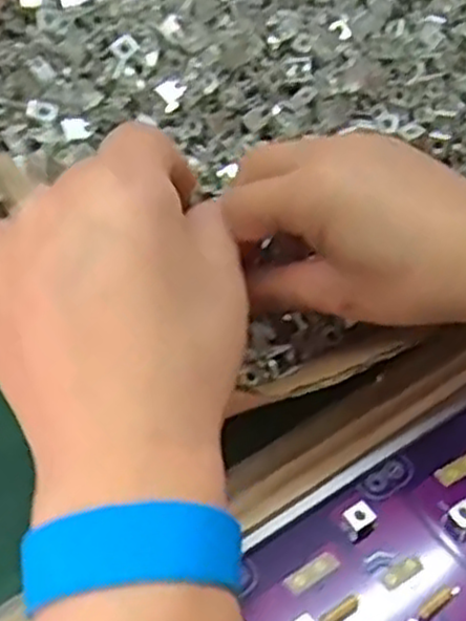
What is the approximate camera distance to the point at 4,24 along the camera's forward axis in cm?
41.6

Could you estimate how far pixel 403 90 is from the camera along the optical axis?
0.403 metres

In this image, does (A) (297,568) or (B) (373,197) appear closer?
(B) (373,197)

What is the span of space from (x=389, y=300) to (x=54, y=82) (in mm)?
207

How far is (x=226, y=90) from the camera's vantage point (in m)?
0.399

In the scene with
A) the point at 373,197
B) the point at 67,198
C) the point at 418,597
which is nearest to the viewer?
the point at 67,198

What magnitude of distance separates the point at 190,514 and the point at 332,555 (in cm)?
15.1

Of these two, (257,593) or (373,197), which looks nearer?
(373,197)

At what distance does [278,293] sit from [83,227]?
4.95 inches

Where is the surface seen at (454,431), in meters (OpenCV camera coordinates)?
(0.102, 0.056, 0.367)

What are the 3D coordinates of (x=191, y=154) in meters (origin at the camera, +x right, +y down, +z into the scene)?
(-0.020, -0.075, 0.394)

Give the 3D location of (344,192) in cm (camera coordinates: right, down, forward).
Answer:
(4.0, -4.2, 29.0)

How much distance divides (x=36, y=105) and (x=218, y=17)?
0.356 ft

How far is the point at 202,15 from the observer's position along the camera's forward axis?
0.415 m

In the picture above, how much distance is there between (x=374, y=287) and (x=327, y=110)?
0.432ft

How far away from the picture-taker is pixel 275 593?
0.323m

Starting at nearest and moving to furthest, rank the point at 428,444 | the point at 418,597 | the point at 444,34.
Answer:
the point at 418,597, the point at 428,444, the point at 444,34

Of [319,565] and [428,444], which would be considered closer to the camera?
[319,565]

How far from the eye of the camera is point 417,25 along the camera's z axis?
0.419 metres

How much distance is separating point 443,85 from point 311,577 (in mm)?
250

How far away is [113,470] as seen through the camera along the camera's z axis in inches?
8.35

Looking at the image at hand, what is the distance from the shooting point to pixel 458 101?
0.404m

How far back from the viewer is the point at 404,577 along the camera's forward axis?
0.326 metres
